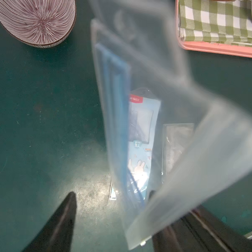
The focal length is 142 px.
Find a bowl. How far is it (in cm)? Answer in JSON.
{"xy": [34, 19], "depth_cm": 22.7}
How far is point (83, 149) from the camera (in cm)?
28.8
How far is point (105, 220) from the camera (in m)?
0.31
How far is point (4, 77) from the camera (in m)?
0.25
